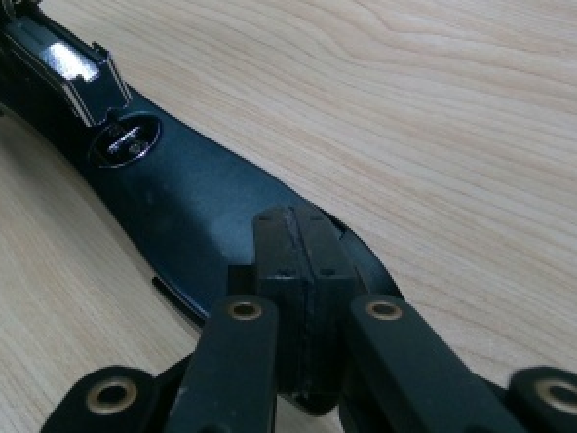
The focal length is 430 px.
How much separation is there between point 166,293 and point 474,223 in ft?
0.317

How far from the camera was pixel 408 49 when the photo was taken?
0.186 metres

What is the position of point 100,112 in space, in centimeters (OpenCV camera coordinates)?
(-6.1, -3.4, 13.3)

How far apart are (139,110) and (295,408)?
11.7cm

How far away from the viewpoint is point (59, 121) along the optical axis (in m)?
0.156

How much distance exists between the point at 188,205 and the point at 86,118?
0.044 metres

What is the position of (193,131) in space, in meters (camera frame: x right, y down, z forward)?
(-0.034, -0.030, 0.150)

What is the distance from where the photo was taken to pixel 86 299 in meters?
0.131

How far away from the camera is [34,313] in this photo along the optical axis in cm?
13.0

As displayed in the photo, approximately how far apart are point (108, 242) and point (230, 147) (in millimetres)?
58

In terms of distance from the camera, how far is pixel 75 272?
137mm

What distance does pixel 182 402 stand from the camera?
50 mm

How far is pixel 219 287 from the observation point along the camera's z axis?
9.7 cm

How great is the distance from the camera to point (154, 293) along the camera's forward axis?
131 millimetres

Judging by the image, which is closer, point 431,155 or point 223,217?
point 223,217

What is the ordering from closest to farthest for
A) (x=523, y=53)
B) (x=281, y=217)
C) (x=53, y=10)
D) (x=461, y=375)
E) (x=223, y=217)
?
(x=461, y=375) < (x=281, y=217) < (x=223, y=217) < (x=523, y=53) < (x=53, y=10)

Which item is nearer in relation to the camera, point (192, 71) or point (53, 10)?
point (192, 71)

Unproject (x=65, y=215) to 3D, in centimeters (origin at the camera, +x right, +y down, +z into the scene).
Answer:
(-8.3, 0.0, 15.1)

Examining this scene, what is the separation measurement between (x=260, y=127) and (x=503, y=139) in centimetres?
8.7

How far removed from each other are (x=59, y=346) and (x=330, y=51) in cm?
15.8

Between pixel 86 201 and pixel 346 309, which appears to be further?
pixel 86 201

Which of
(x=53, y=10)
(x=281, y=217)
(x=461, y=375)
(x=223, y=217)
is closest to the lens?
(x=461, y=375)

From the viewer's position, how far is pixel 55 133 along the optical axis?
0.155m
